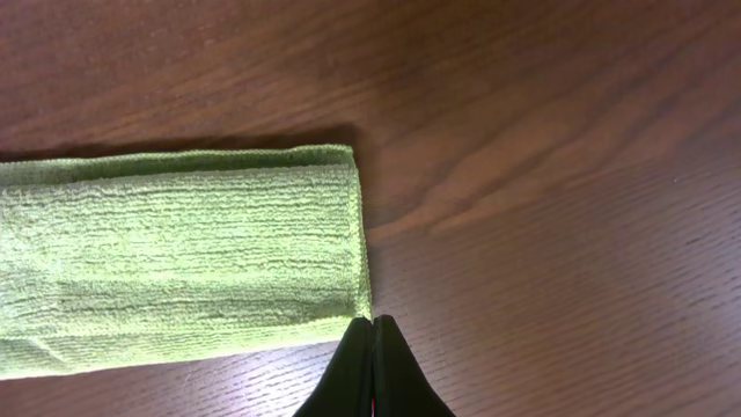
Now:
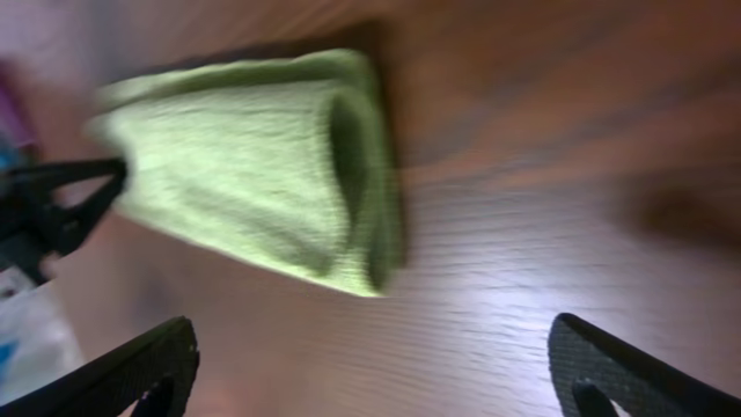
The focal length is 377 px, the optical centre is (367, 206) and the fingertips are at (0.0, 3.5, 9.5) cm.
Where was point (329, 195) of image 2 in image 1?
[352, 248]
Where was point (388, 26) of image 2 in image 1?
[359, 130]
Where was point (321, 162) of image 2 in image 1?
[351, 222]
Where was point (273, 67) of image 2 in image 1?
[264, 155]
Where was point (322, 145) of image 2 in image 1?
[355, 208]
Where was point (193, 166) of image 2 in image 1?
[112, 256]
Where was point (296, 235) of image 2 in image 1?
[299, 297]
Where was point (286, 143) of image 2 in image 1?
[314, 211]
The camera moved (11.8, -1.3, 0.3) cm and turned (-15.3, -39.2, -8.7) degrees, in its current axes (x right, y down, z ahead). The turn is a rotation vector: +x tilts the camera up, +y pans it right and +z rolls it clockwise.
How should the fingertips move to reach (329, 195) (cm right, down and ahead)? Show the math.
Same point in image 1: (352, 248)
Lens distortion: small
Corrected for the turn = (352, 248) rotated by (15.3, 39.2, 8.7) degrees = (652, 161)
Disparity in x = 652 - 329 = 323 px
Pixels from centre = 652 - 367 = 285 px
Depth = (focal length * move right - pixels from centre * move ahead) / disparity = (377 * 11.8 - 285 * 0.3) / 323 = (4448.6 - 85.5) / 323 = 4363.1 / 323 = 13.5 cm
Right of the camera = (x - centre x) * depth / focal length = (329 - 367) * 13.5 / 377 = -1.4 cm
Down from the camera = (y - centre y) * depth / focal length = (195 - 206) * 13.5 / 377 = -0.4 cm
From the fingertips = (right, down, depth) - fingertips = (-1.4, -0.4, 13.5) - (0.0, 3.5, 9.5) = (-1.4, -3.9, 4.0) cm
Between the fingers? no
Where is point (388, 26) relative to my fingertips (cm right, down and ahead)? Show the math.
Same point in image 1: (359, 130)
Lens distortion: small
Corrected for the turn = (359, 130) rotated by (15.3, 39.2, 8.7) degrees = (711, -5)
Disparity in x = 711 - 388 = 323 px
Pixels from centre = 711 - 367 = 344 px
Depth = (focal length * move right - pixels from centre * move ahead) / disparity = (377 * 11.8 - 344 * 0.3) / 323 = (4448.6 - 103.2) / 323 = 4345.4 / 323 = 13.5 cm
Right of the camera = (x - centre x) * depth / focal length = (388 - 367) * 13.5 / 377 = 0.8 cm
Down from the camera = (y - centre y) * depth / focal length = (26 - 206) * 13.5 / 377 = -6.4 cm
From the fingertips = (right, down, depth) - fingertips = (0.8, -6.4, 13.5) - (0.0, 3.5, 9.5) = (0.8, -9.9, 4.0) cm
Between the fingers? no
